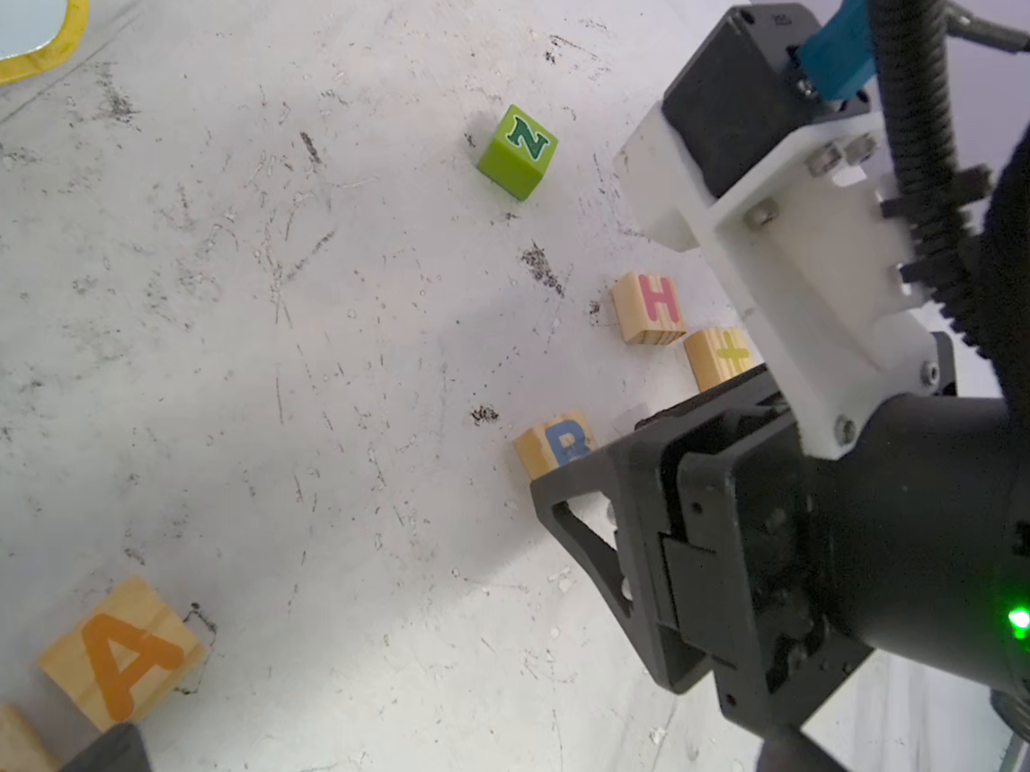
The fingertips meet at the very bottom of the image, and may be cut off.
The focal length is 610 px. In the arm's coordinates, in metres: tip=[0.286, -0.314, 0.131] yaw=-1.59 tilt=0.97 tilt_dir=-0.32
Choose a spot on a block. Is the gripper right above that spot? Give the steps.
Block: pixel (122, 655)
Spot straight below the gripper: (317, 742)
Offset right in the picture ≈ -0.058 m
Offset up in the picture ≈ 0.021 m
Picture right, in the arm's axes = (cos(yaw), sin(yaw)) = (cos(-1.59), sin(-1.59)) = (-0.019, -1.000)
Picture up, in the arm's axes = (-sin(yaw), cos(yaw)) = (1.000, -0.019)
Move = offset right * picture right + offset up * picture up = -0.058 * (-0.019, -1.000) + 0.021 * (1.000, -0.019) = (0.022, 0.058) m
New position = tip + move = (0.286, -0.314) + (0.022, 0.058) = (0.308, -0.256) m
Distance to move = sqrt(0.022^2 + 0.058^2) = 0.062 m
Lined up (within 0.02 m)? 0.062 >= 0.02, so no
